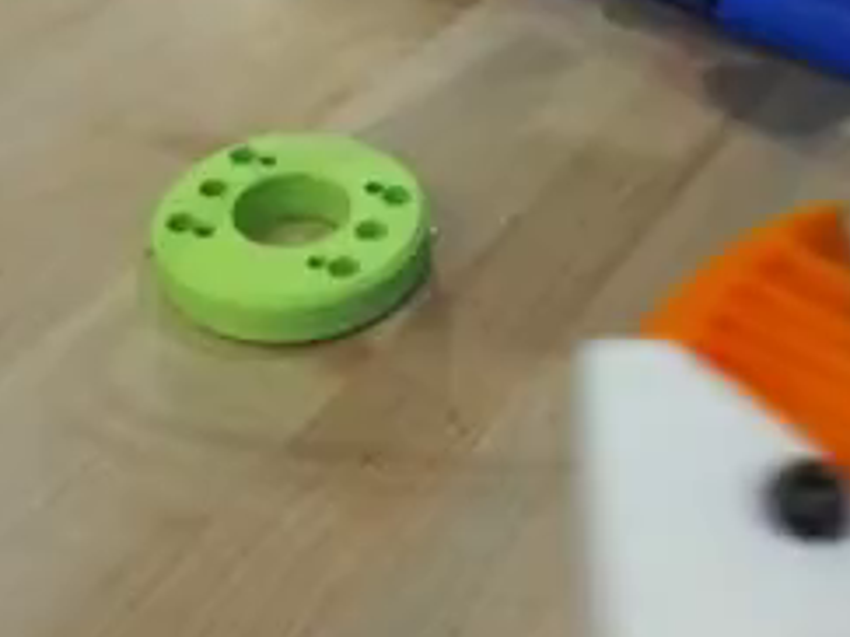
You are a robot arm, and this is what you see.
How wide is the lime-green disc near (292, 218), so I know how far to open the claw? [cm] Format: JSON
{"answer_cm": 8.7}
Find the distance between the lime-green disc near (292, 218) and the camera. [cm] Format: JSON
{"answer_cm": 43.8}
